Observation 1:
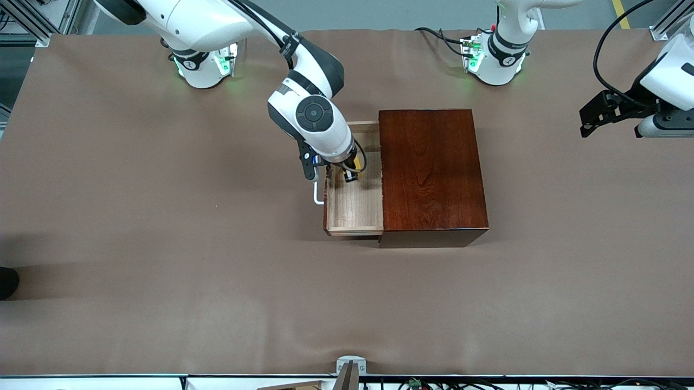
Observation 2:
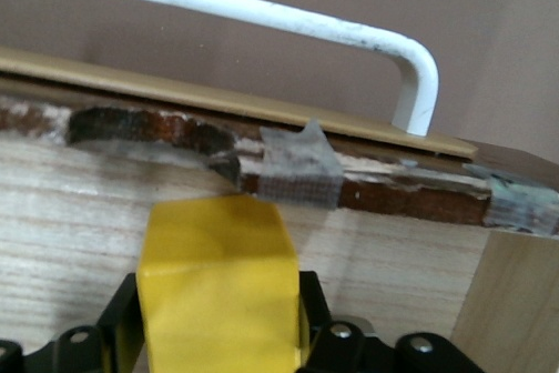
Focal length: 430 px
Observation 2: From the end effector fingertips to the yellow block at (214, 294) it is 3 cm.
